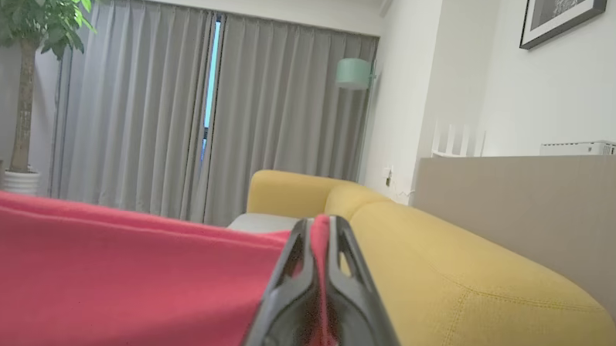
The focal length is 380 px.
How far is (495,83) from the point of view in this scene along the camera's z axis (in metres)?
1.703

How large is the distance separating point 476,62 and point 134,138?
10.321 feet

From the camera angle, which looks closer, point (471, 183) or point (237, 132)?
point (471, 183)

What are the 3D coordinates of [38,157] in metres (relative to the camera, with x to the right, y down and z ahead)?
(-2.471, -0.143, 3.518)

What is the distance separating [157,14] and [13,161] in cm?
181.6

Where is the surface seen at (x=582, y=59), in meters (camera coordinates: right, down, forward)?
(0.844, -0.349, 1.157)

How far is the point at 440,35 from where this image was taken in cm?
178.6

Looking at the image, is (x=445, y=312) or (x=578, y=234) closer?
(x=445, y=312)

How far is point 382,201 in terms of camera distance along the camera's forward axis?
1.623 m

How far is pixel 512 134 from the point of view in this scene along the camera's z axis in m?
1.492

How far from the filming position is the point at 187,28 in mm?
3732

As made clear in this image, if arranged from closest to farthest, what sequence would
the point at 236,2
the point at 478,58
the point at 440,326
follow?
1. the point at 440,326
2. the point at 478,58
3. the point at 236,2

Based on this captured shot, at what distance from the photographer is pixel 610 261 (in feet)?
1.940

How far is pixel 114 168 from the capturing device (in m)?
3.738

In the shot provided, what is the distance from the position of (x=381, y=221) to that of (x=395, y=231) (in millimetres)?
181

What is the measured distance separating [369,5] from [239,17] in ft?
4.054

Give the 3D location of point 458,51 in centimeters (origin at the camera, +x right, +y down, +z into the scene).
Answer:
(70.0, -56.4, 178.5)

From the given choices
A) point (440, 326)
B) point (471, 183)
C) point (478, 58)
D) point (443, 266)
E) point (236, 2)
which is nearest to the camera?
point (440, 326)

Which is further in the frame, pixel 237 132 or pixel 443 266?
pixel 237 132

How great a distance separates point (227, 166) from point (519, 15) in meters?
2.791

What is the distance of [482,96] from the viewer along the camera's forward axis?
1785mm

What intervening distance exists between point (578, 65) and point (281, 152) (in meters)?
2.792

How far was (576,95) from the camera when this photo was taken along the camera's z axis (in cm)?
115.4
